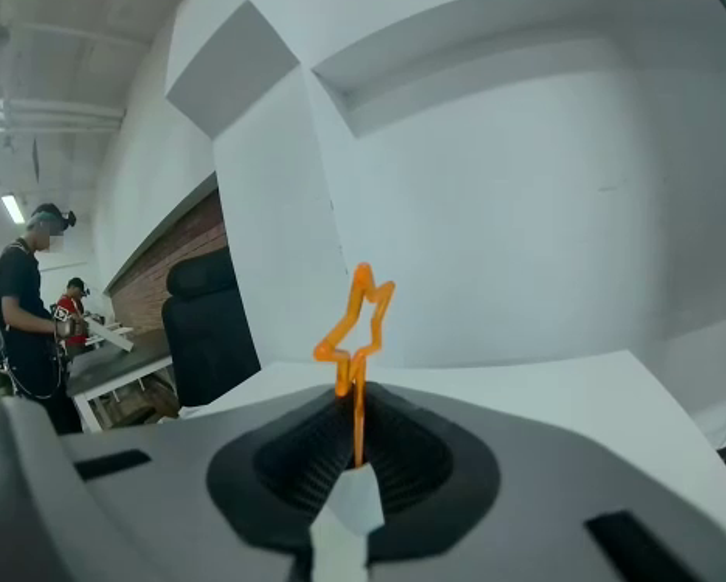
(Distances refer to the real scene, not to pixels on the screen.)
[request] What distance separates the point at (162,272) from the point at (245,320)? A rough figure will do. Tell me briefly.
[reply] 122 cm or so.
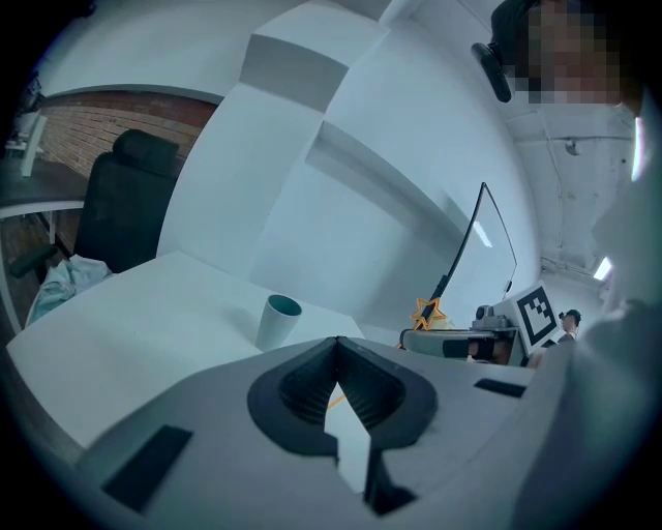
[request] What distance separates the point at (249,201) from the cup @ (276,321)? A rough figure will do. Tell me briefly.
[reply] 43 cm or so.
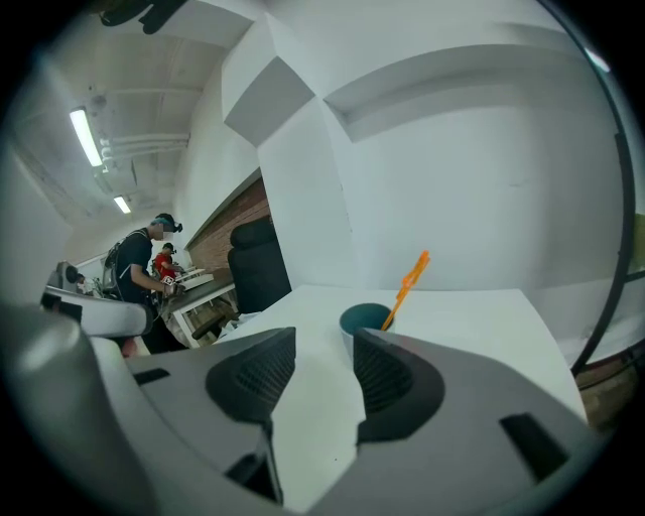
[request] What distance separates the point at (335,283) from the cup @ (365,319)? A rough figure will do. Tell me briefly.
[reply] 37 cm or so.
